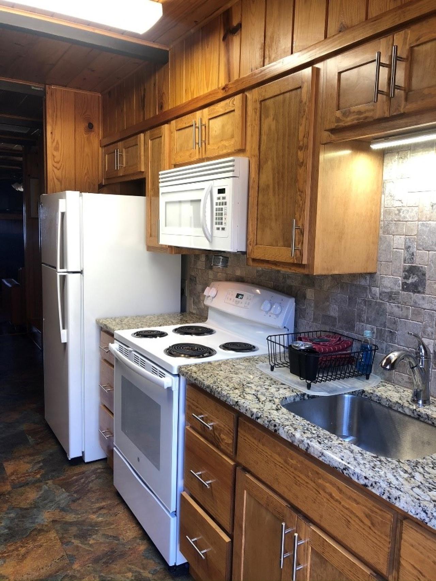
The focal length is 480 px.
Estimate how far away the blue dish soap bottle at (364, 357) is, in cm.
181.9
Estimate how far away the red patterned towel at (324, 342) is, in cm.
184.6
